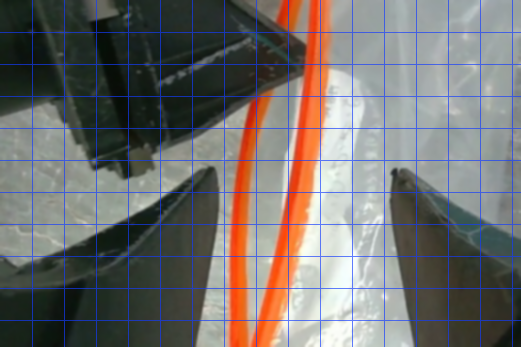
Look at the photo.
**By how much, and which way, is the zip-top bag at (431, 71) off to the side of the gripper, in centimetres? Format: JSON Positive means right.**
{"right_cm": 10.3}

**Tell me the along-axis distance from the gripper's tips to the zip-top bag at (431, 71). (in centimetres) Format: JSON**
{"value_cm": 19.2}

